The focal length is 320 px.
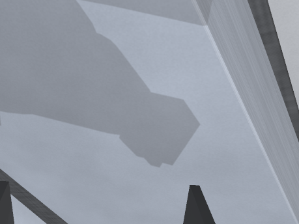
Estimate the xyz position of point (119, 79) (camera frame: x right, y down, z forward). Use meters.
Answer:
(-0.010, -0.011, 0.107)

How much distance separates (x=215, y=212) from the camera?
159 millimetres

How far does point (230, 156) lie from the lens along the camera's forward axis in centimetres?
12.5

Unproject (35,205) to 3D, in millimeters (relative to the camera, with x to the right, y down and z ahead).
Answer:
(-154, 126, 406)

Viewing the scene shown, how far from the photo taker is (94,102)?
11.8 centimetres

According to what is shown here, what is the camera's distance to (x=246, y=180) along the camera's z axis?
0.441ft

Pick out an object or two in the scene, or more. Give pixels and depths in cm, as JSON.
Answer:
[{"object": "box", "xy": [108, 90], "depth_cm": 11.2}]

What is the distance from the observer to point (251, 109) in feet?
0.38

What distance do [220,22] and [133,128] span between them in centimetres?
5.0

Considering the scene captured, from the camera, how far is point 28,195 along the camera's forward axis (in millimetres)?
387

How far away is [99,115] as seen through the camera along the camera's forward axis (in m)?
0.12

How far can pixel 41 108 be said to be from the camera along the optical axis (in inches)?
5.04
